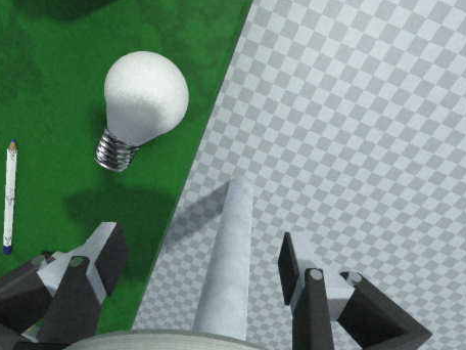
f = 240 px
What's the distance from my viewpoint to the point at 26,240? The camera sees the point at 26,240 at a depth of 24.8 centimetres.
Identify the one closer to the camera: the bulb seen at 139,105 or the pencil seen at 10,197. The nearer to the camera, of the bulb seen at 139,105 and the pencil seen at 10,197, is the bulb.
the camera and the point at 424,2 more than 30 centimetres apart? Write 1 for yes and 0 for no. 1
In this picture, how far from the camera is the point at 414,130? The z-distance from the camera to the point at 414,130 is 77.5 centimetres.
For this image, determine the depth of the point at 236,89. From the viewpoint of this photo, the point at 236,89 is 77.5 centimetres away.
